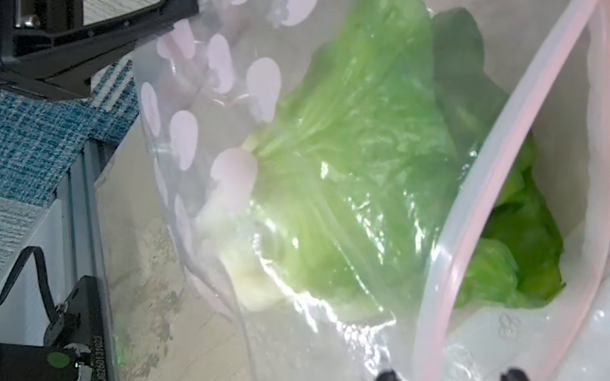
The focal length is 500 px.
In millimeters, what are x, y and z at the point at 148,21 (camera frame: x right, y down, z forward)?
(-76, -82, 282)

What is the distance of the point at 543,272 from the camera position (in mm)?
179

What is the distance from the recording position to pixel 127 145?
0.61m

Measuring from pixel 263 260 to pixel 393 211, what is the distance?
5.9 cm

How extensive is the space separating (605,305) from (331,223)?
109mm

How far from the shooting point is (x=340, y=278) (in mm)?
191

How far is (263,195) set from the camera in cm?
21.6

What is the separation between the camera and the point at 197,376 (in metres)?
0.38

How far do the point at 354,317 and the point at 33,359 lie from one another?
343 millimetres

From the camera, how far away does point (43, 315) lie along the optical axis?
611 millimetres

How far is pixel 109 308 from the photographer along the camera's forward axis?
0.51 metres

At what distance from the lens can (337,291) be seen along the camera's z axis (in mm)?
193

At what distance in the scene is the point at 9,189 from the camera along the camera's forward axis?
73.0cm

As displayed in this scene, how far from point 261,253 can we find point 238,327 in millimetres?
154

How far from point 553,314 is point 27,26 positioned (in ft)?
0.85

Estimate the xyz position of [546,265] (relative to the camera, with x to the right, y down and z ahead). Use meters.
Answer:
(0.093, 0.028, 0.180)

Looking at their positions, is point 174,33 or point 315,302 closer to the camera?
point 315,302

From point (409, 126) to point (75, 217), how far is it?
54.9 centimetres

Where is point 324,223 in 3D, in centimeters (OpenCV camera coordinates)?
(0.9, 1.1, 19.7)

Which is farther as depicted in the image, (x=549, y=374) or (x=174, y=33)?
(x=174, y=33)
